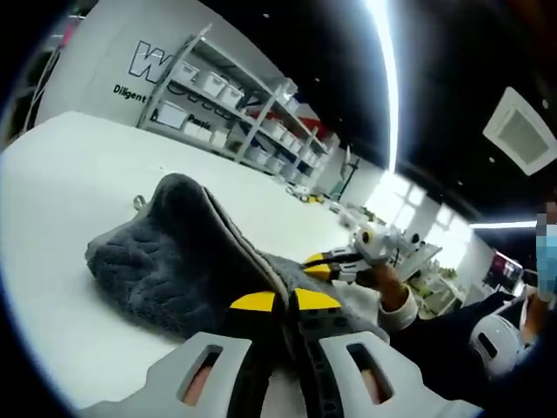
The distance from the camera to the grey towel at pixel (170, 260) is 0.15 m.
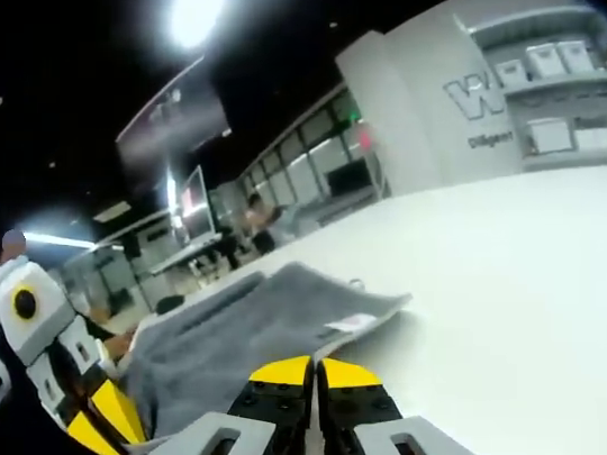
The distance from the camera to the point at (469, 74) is 1.64 m.
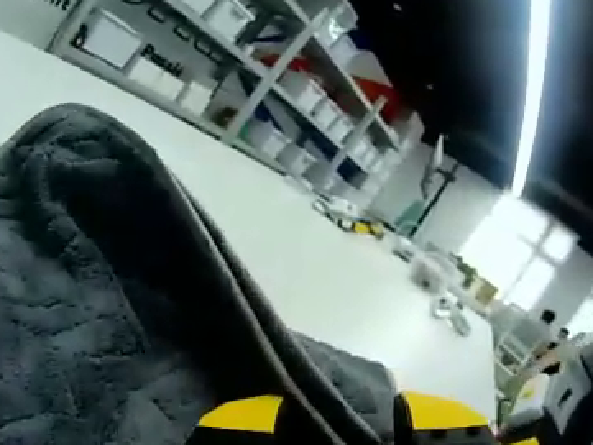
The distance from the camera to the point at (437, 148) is 2.12 m.
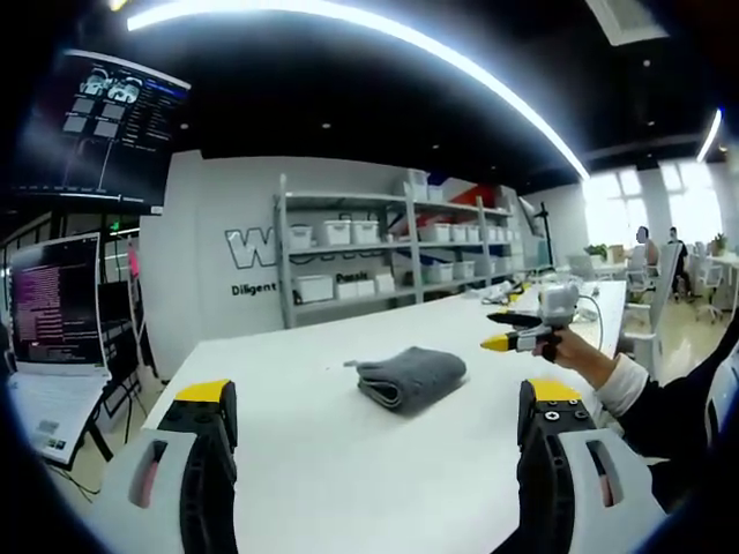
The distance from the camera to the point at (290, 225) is 2.73 m.
